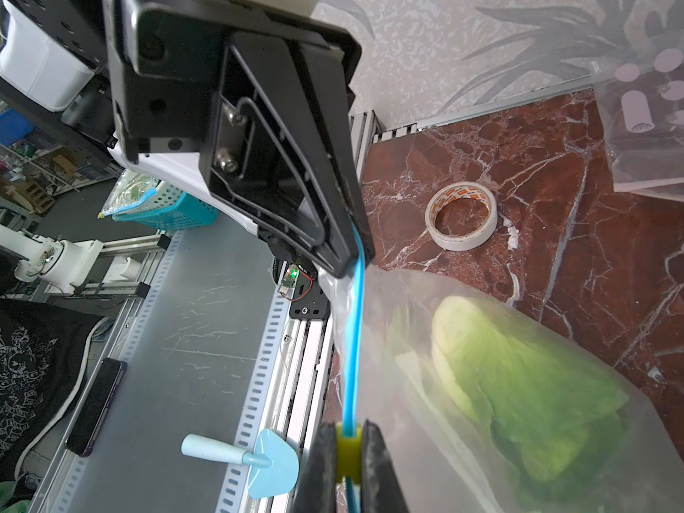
Estimate depth: pixel (433, 25). Answer in centimeters.
Answer:
About 50.1 centimeters from the camera.
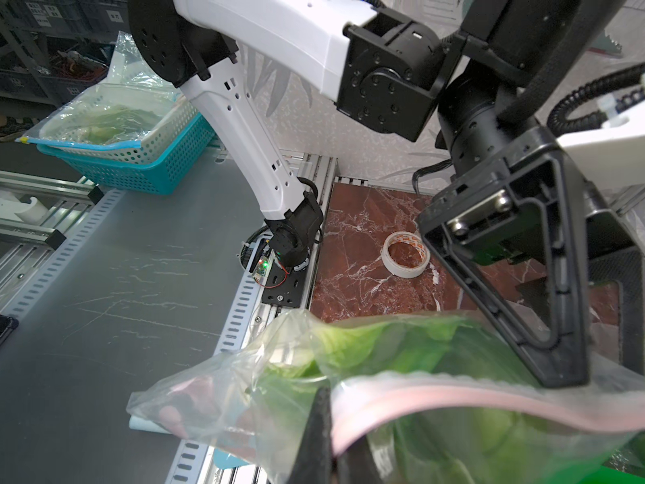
Estimate depth: pixel (473, 46). Answer in centimeters.
Answer:
About 16.6 centimeters from the camera.
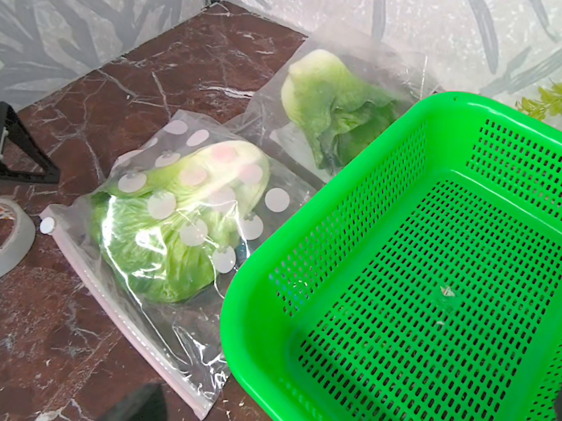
Estimate depth: pixel (450, 149). Answer in centimeters.
Answer:
About 46.7 centimeters from the camera.
